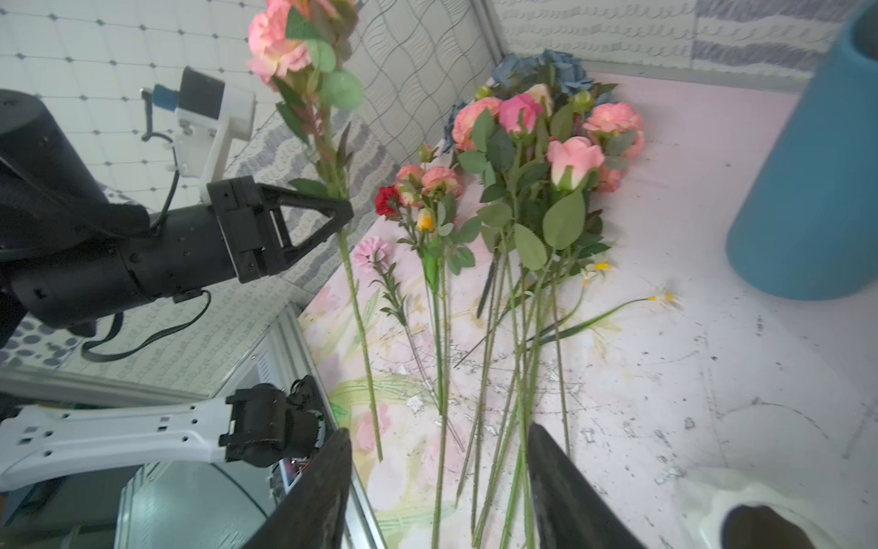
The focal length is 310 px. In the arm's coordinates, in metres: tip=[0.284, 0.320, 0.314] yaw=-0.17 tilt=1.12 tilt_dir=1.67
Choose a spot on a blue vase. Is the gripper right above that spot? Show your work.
Blue vase: pixel (775, 239)
Where the gripper would land: (577, 475)
Gap right in the image ≈ 0.197 m
Gap up in the image ≈ 0.145 m
Image right, in the arm's axes = (cos(yaw), sin(yaw)) = (cos(-0.17), sin(-0.17)) = (0.986, -0.169)
Image up, in the arm's axes = (-sin(yaw), cos(yaw)) = (0.169, 0.986)
Move = gap right * image right + gap up * image up = 0.197 * (0.986, -0.169) + 0.145 * (0.169, 0.986) = (0.219, 0.110) m
Target = tip + move = (0.284, 0.320) + (0.219, 0.110) = (0.503, 0.430) m
Distance to move = sqrt(0.219^2 + 0.110^2) = 0.245 m
Lined up (within 0.02 m)? 0.245 >= 0.02, so no
